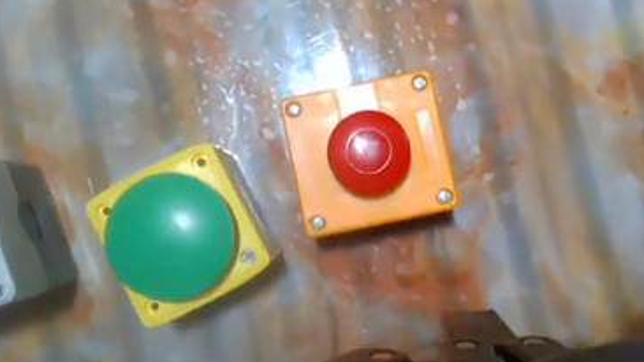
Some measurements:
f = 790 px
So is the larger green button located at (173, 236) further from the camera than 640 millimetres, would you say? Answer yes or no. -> No
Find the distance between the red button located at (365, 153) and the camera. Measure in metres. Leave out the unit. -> 0.376
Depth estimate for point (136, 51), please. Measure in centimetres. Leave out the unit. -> 46.8
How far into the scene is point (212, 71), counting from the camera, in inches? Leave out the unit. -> 18.3
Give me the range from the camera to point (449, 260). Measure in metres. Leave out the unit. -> 0.457
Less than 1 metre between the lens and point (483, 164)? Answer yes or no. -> Yes
